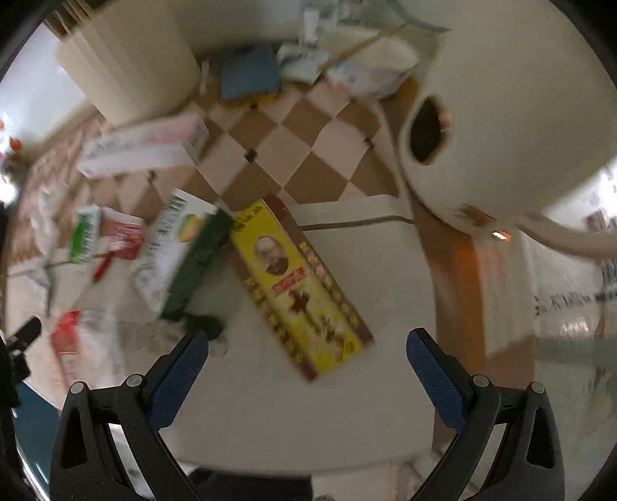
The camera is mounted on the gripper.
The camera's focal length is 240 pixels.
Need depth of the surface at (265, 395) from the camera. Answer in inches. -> 6.0
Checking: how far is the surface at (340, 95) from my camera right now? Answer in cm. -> 21.6
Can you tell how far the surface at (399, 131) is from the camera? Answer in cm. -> 20.1
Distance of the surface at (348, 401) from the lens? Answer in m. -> 0.151
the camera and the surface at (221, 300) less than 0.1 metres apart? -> no
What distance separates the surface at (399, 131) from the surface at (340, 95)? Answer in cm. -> 7.9
